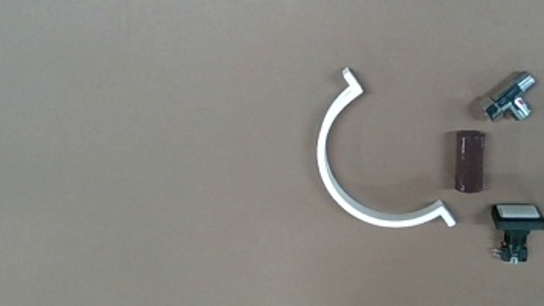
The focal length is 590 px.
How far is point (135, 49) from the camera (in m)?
0.625
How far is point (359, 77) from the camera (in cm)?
62.0
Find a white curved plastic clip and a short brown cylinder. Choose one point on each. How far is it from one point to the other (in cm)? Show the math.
White curved plastic clip: at (367, 214), depth ≈ 63.3 cm
Short brown cylinder: at (469, 166), depth ≈ 60.9 cm
Difference in the image plane ≈ 11.7 cm
Depth difference = 63.3 - 60.9 = 2.4 cm
Total distance = √(difference in the image plane² + depth difference²) = √(11.7² + 2.4²) = 11.9 cm
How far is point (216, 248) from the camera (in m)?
0.673
